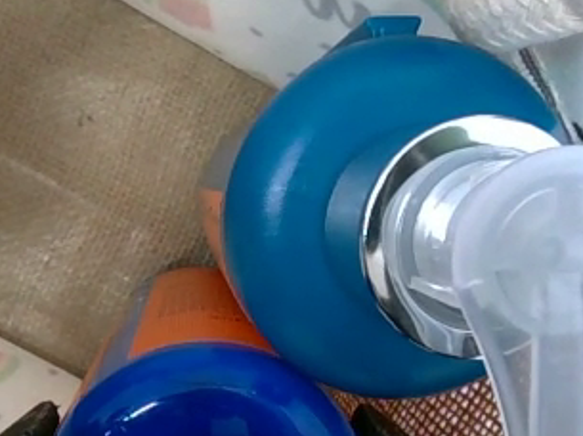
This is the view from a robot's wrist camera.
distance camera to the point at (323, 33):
18.6 cm
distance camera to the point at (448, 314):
8.6 cm
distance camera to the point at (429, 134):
9.8 cm
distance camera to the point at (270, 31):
20.0 cm
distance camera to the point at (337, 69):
11.5 cm
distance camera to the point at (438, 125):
9.9 cm
